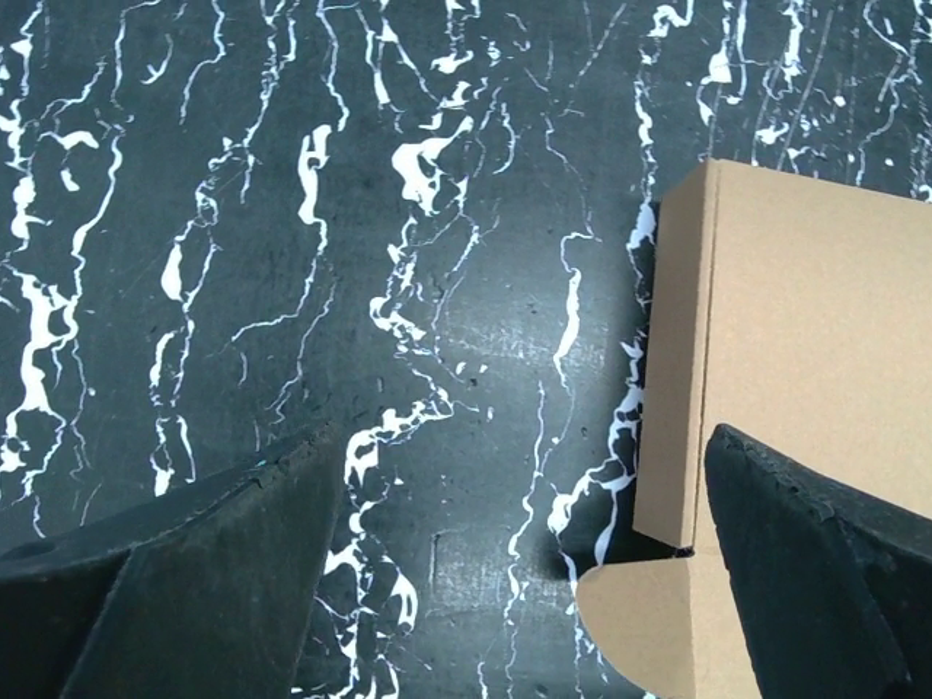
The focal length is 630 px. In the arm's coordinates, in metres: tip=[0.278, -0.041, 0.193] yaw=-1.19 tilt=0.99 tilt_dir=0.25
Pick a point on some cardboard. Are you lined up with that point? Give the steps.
Cardboard: pixel (910, 335)
Going straight down, the gripper lands at: (457, 424)
Gap right in the picture ≈ 0.215 m
Gap up in the picture ≈ 0.044 m
Picture right, in the arm's axes = (cos(yaw), sin(yaw)) = (cos(-1.19), sin(-1.19)) = (0.372, -0.928)
Picture up, in the arm's axes = (-sin(yaw), cos(yaw)) = (0.928, 0.372)
Move = gap right × picture right + gap up × picture up = 0.215 × (0.372, -0.928) + 0.044 × (0.928, 0.372) = (0.121, -0.183) m
Goal = tip + move = (0.278, -0.041) + (0.121, -0.183) = (0.399, -0.224) m
Length of the move = √(0.121² + (-0.183)²) = 0.219 m
Lined up (within 0.02 m)? 0.219 ≥ 0.02, so no
